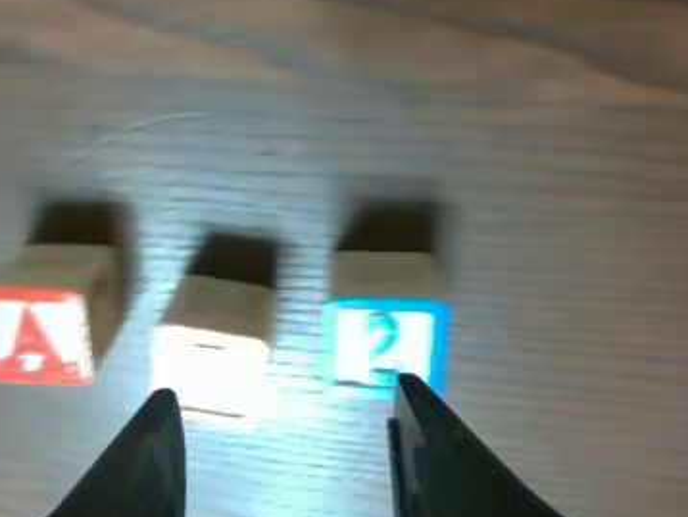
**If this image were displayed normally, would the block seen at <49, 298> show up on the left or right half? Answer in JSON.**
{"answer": "left"}

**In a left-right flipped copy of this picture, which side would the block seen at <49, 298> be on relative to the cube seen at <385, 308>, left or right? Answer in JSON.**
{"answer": "right"}

